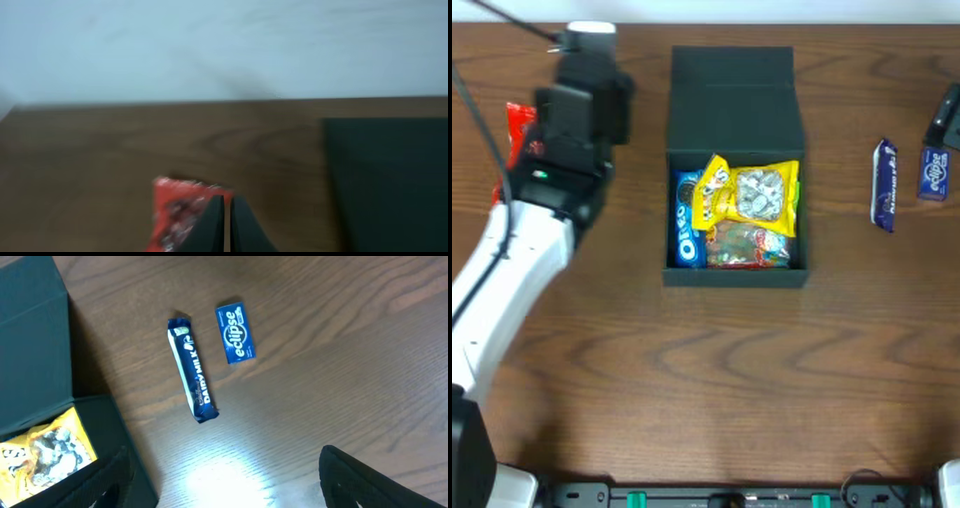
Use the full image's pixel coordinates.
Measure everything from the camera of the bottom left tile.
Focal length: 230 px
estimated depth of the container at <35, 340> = 314 mm
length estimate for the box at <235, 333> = 76 mm
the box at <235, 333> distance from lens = 303 mm
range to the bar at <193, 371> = 305 mm
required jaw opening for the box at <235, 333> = 39 mm
